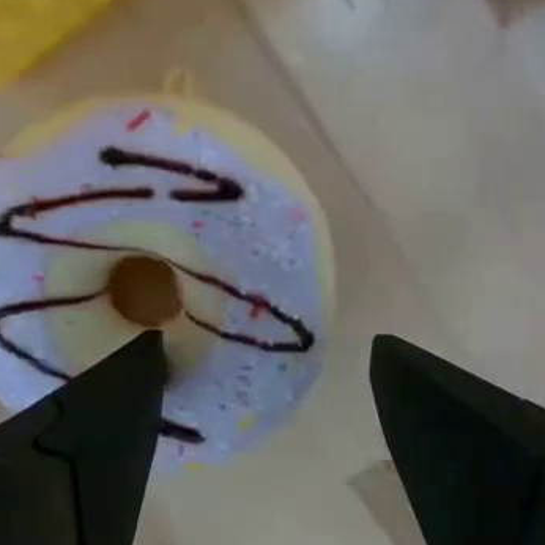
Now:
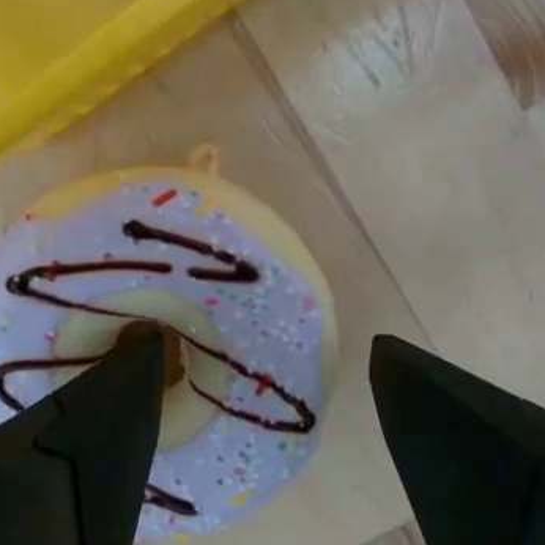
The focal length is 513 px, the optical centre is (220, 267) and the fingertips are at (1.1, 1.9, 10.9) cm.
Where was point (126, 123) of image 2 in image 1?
[96, 59]
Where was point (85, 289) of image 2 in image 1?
[68, 223]
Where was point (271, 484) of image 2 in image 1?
[275, 406]
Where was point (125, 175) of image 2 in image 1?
[96, 102]
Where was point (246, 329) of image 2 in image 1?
[236, 249]
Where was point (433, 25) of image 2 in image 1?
out of view
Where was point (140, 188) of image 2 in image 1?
[113, 112]
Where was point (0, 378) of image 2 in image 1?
out of view
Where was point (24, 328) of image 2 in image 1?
[12, 270]
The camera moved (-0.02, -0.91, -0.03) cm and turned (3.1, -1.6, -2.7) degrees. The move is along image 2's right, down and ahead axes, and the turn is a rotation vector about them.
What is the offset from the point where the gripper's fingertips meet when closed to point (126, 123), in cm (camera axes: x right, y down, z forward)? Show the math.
Same point in image 1: (96, 59)
Lens distortion: small
Without the rotation = (96, 59) rotated by (-3.1, 1.6, 2.7) degrees = (122, 87)
Shift in y = 87 - 123 = -36 px
Pixels from centre = 87 - 267 = -180 px
Depth = (focal length * move down - pixels from centre * move ahead) / shift = (513 * (-0.91) - (-180) * (-0.03)) / (-36) = (-466.83 - 5.4) / (-36) = -472.23 / (-36) = 13.1 cm
Right of the camera = (x - centre x) * depth / focal length = (126 - 220) * 13.1 / 513 = -2.4 cm
Down from the camera = (y - centre y) * depth / focal length = (123 - 267) * 13.1 / 513 = -3.7 cm
From the fingertips = (right, down, depth) - fingertips = (-2.4, -3.7, 13.1) - (1.1, 1.9, 10.9) = (-3.5, -5.6, 2.2) cm
Between the fingers? no
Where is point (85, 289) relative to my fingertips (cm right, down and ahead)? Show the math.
Same point in image 1: (68, 223)
Lens distortion: small
Without the rotation = (68, 223) rotated by (-3.1, 1.6, 2.7) degrees = (86, 244)
Shift in y = 244 - 289 = -45 px
Pixels from centre = 244 - 267 = -23 px
Depth = (focal length * move down - pixels from centre * move ahead) / shift = (513 * (-0.91) - (-23) * (-0.03)) / (-45) = (-466.83 - 0.69) / (-45) = -467.52 / (-45) = 10.4 cm
Right of the camera = (x - centre x) * depth / focal length = (85 - 220) * 10.4 / 513 = -2.7 cm
Down from the camera = (y - centre y) * depth / focal length = (289 - 267) * 10.4 / 513 = 0.4 cm
From the fingertips = (right, down, depth) - fingertips = (-2.7, 0.4, 10.4) - (1.1, 1.9, 10.9) = (-3.8, -1.5, -0.5) cm
Between the fingers? maybe
